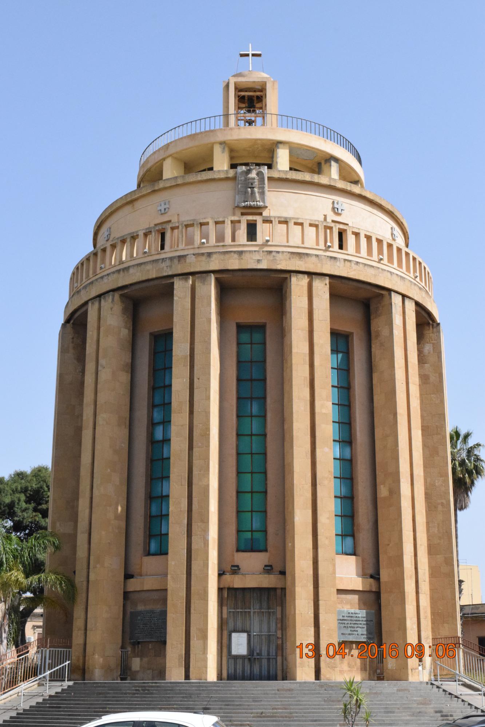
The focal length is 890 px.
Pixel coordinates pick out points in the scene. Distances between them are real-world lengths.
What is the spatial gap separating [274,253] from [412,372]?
589 cm

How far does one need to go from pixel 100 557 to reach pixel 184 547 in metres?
2.95

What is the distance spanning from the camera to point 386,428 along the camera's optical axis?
90.7ft

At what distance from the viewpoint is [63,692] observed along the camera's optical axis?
2234 cm

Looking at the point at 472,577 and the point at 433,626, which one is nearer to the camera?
the point at 433,626

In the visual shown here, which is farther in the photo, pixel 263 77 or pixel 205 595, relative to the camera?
pixel 263 77

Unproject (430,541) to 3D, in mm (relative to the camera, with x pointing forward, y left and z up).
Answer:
(29453, -6203, -5873)

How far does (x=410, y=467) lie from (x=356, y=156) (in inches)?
511

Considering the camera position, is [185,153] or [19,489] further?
[19,489]

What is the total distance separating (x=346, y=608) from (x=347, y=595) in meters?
0.38

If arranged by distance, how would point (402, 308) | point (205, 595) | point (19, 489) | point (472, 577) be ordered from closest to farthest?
point (205, 595)
point (402, 308)
point (19, 489)
point (472, 577)

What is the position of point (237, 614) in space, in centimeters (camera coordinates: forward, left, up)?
(2550, 14, -716)

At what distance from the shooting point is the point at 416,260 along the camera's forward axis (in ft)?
102

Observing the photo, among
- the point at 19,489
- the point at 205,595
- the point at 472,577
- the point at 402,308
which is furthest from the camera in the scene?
the point at 472,577

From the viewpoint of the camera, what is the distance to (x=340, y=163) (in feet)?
108

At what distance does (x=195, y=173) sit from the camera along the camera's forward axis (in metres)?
29.4

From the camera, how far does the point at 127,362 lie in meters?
28.7

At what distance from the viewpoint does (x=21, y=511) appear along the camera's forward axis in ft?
153

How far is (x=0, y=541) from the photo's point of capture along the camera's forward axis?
24438 mm

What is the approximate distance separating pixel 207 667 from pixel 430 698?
19.2 feet

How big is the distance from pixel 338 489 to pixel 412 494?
2.24 m

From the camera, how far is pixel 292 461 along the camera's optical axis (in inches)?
1008

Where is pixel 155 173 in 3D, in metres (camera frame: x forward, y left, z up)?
(33.59, 3.26, 7.15)
